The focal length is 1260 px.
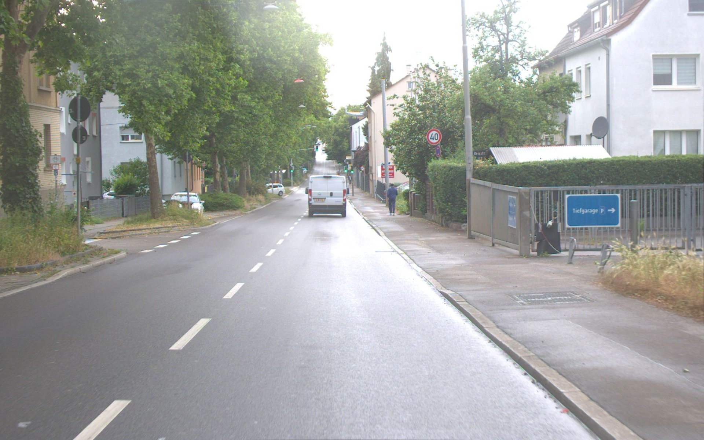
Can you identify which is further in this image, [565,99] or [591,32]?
[591,32]

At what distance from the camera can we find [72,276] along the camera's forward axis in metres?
22.5

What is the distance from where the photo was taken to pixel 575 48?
2316 inches

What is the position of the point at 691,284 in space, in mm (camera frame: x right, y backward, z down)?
(4164, -15306, 835)

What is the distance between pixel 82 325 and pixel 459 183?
29.2 meters

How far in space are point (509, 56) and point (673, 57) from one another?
6.32 m

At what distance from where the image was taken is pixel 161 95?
4279 cm

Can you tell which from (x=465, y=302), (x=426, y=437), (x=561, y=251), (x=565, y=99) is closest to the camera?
(x=426, y=437)

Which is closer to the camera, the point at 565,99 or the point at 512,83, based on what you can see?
the point at 512,83

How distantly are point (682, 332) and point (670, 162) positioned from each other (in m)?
28.9

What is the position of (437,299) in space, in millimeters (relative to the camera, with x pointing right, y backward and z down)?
(1298, -18462, 1219)

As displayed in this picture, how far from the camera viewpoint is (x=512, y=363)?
1164cm

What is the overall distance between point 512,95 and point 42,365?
118ft

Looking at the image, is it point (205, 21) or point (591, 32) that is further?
point (591, 32)

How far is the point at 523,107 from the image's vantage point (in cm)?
4505

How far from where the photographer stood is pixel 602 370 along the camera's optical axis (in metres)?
10.4

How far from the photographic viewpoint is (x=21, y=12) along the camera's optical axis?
27569mm

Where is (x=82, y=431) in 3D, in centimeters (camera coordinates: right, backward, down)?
(-173, -815, 139)

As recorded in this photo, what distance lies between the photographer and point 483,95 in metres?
45.1

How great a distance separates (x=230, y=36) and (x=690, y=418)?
42793mm

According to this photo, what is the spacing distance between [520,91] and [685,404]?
38311mm

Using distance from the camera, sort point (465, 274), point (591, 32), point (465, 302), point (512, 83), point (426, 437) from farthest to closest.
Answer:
point (591, 32) > point (512, 83) > point (465, 274) > point (465, 302) > point (426, 437)

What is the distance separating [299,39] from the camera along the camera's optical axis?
79.8m
